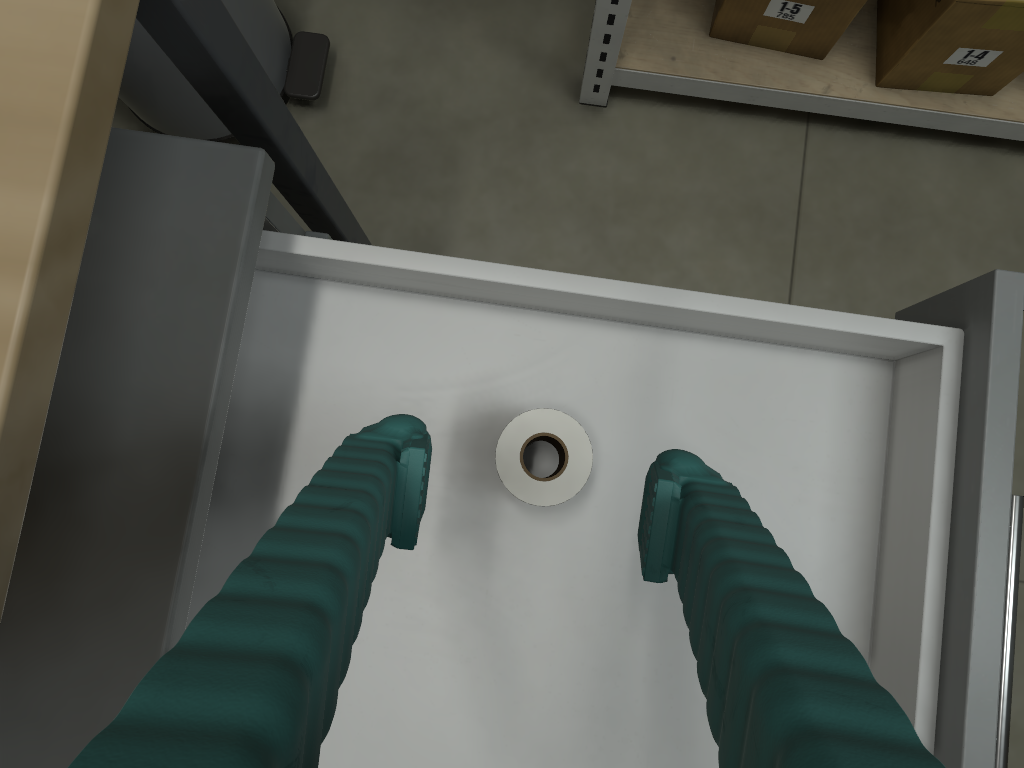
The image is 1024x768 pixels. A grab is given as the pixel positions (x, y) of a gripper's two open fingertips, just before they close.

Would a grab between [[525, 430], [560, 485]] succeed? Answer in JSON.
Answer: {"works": false, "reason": "too_narrow"}

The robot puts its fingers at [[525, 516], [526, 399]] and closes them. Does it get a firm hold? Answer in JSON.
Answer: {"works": true}

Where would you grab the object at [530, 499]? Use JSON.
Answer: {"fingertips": [[508, 405], [578, 510]]}

